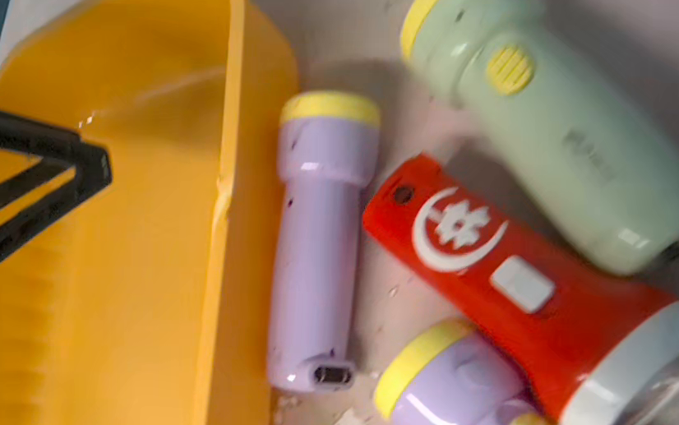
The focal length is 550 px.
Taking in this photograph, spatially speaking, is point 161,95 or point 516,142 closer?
point 516,142

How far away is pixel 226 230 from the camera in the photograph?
0.739ft

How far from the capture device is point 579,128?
20.4 cm

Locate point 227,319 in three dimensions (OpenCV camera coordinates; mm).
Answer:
(-46, 41, 222)

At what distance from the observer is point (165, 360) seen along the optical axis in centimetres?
31.9

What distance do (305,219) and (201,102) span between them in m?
0.144

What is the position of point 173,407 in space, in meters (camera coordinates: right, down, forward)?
(-0.098, 0.108, 0.307)

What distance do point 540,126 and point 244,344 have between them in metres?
0.132

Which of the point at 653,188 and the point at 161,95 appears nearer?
the point at 653,188

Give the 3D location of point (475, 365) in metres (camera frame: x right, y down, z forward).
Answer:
(0.044, 0.049, 0.198)

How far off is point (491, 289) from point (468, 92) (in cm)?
7.0

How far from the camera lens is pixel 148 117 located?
14.83 inches

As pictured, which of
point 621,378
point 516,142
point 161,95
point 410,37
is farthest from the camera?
point 161,95

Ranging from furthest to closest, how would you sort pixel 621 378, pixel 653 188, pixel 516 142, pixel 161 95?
pixel 161 95, pixel 516 142, pixel 653 188, pixel 621 378

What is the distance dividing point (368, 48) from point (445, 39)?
7.5 centimetres

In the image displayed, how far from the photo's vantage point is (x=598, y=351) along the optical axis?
0.589 feet

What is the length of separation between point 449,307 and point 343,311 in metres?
0.044

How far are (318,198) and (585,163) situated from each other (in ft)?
0.316

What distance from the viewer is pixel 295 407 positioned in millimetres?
270

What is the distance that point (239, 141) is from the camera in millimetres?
236

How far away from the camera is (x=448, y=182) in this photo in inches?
9.12

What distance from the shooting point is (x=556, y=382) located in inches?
7.34

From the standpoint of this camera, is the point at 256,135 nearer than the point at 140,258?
Yes
